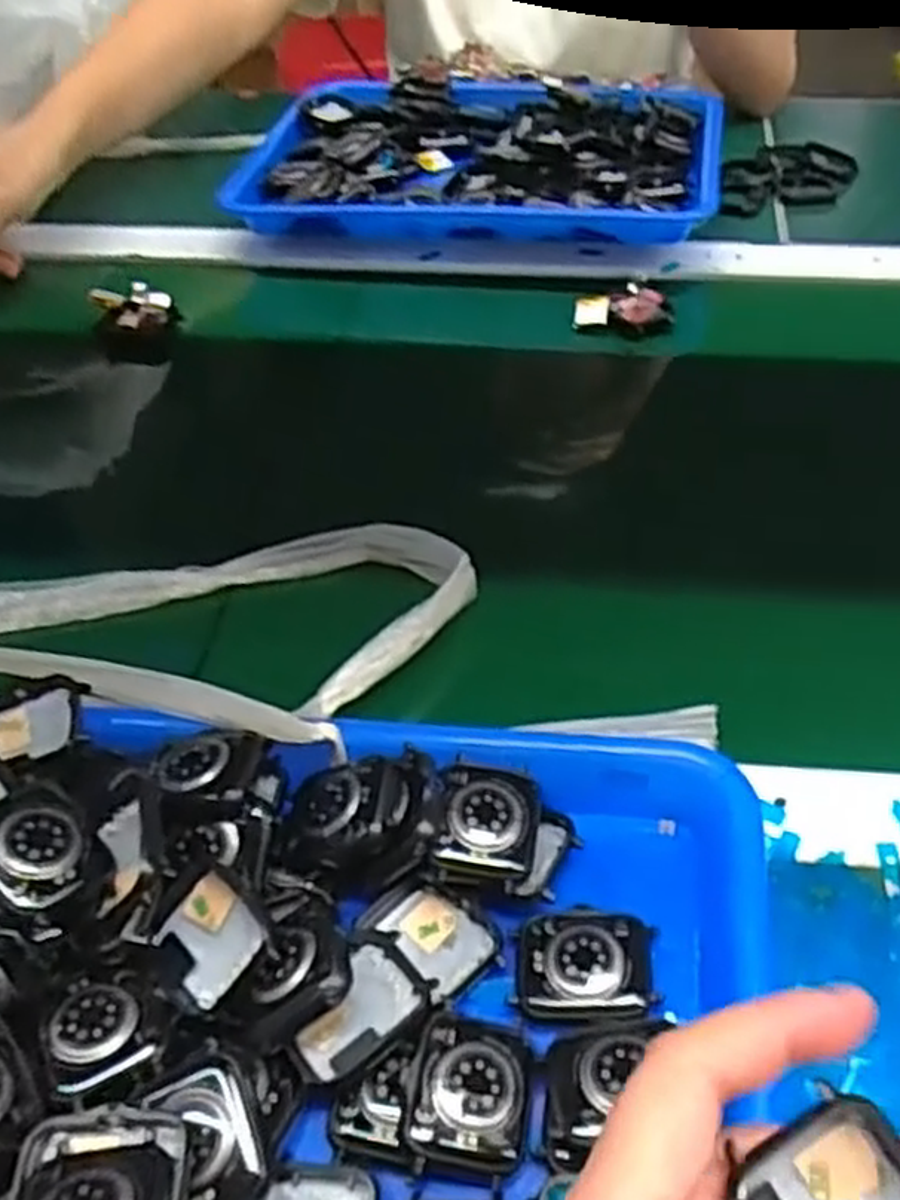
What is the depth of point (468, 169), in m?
0.770
